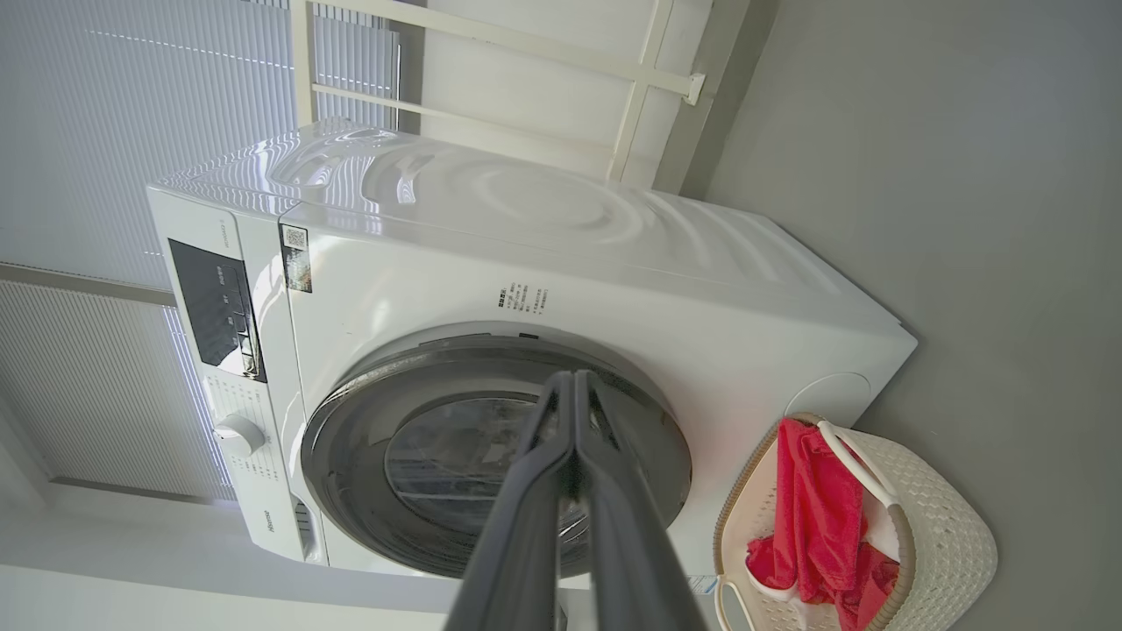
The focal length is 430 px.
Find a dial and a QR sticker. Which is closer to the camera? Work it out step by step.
Dial: pixel (239, 435), depth ≈ 51.8 cm
QR sticker: pixel (295, 257), depth ≈ 39.9 cm
Compare the depths: 39.9 < 51.8
Answer: QR sticker
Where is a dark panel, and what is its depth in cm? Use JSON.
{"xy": [214, 308], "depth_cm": 44.1}
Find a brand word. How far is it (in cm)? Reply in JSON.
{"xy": [267, 518], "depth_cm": 64.0}
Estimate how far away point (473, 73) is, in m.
1.081
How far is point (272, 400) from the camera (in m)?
0.500
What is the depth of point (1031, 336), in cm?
36.1
